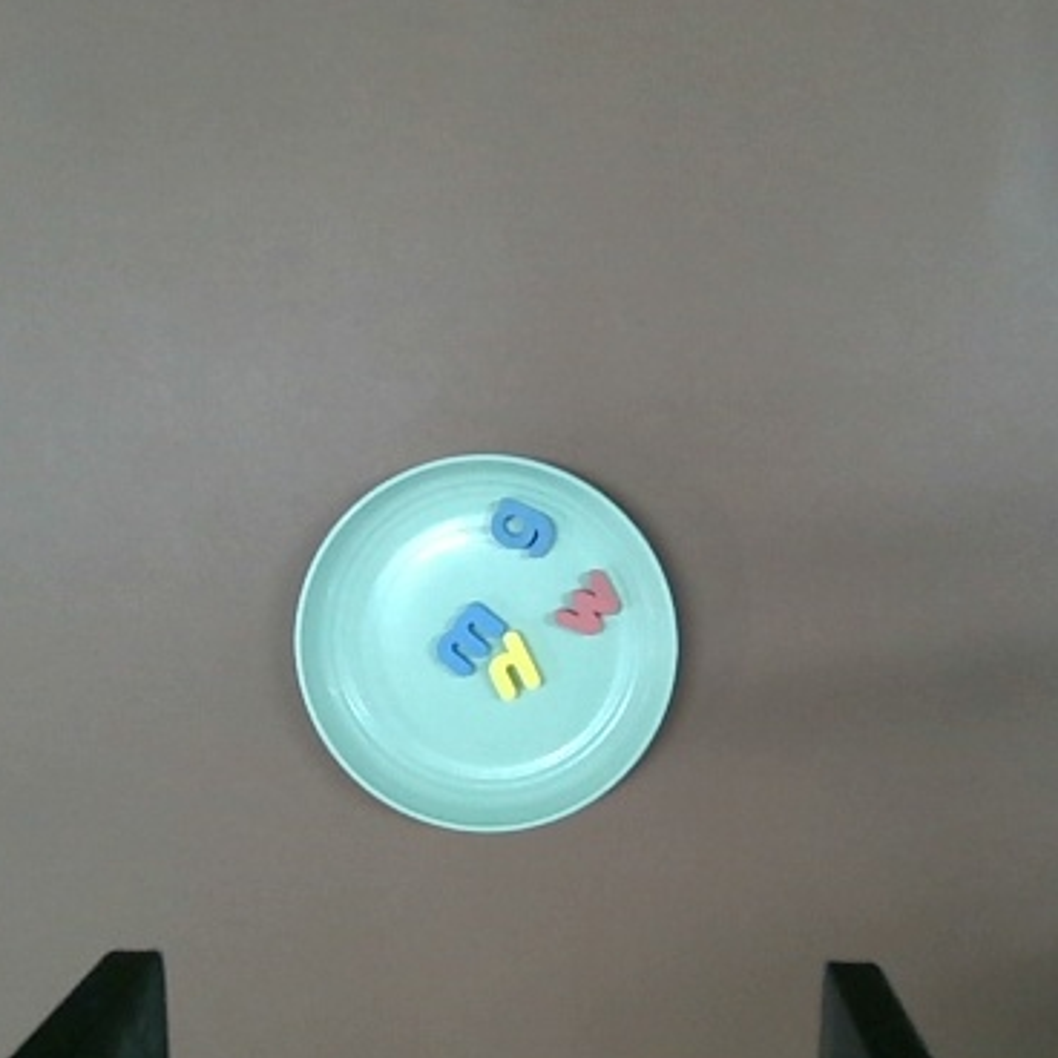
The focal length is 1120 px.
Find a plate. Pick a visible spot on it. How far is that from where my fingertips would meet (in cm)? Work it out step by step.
Where the fingertips would meet: pixel (496, 1017), depth ≈ 16.4 cm
Plate: pixel (484, 613), depth ≈ 59.7 cm
Forward = object depth − fingertip depth = 59.7 − 16.4 = 43.3 cm
Right of the fingertips ≈ -3.4 cm
Down from the fingertips ≈ -5.3 cm
Total distance = √(forward² + right² + down²) = √(43.3² + (-3.4)² + (-5.3)²) = 43.8 cm
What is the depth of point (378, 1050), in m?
0.634
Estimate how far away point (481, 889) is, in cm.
62.3
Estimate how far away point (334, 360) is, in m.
0.589
